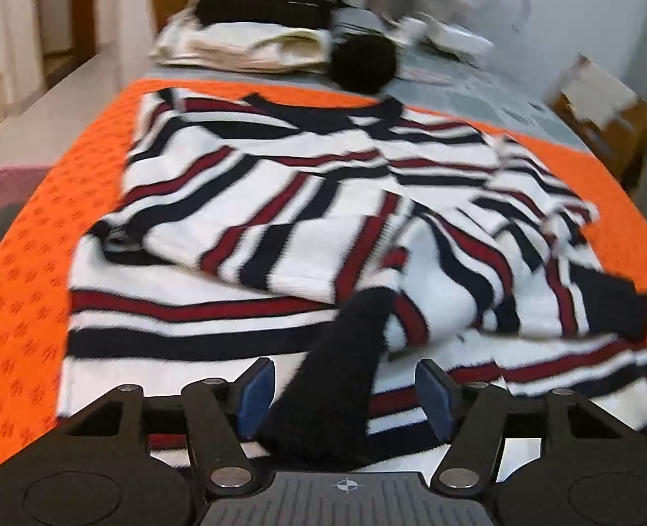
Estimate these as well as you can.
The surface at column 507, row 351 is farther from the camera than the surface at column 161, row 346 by 4 centimetres.
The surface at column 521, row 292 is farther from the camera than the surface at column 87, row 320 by 7 centimetres.
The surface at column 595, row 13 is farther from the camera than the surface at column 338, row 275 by 66 centimetres.
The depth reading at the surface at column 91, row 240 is 23 centimetres.
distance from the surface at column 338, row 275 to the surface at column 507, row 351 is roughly 13 centimetres
